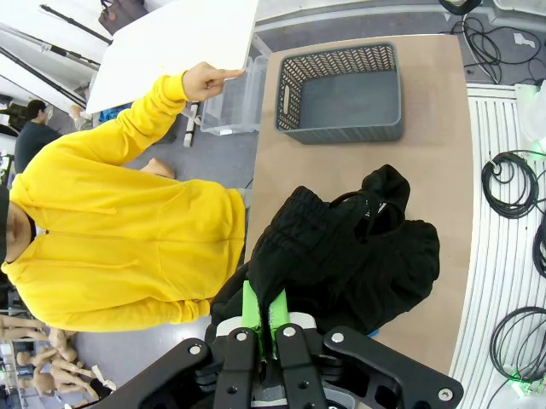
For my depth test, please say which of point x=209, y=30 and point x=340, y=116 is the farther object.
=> point x=209, y=30
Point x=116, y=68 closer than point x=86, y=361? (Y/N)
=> Y
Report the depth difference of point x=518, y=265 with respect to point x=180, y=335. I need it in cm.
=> approximately -145.9 cm
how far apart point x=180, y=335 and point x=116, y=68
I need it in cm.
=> approximately 185.8 cm
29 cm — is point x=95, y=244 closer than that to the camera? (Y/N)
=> N
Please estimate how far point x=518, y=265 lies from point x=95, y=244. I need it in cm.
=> approximately 107.5 cm
